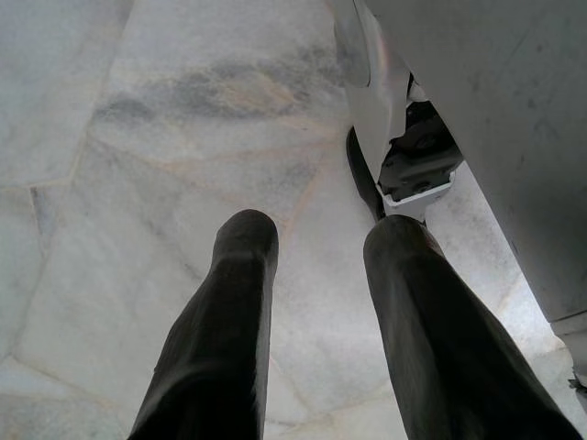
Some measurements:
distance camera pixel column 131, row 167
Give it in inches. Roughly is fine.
21 inches
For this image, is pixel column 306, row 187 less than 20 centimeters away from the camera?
No
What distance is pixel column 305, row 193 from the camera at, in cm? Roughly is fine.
51 centimeters
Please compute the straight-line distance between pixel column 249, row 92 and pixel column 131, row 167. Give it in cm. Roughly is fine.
20 centimeters
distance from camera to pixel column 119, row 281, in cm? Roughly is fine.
55 centimeters
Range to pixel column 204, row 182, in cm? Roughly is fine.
52 centimeters
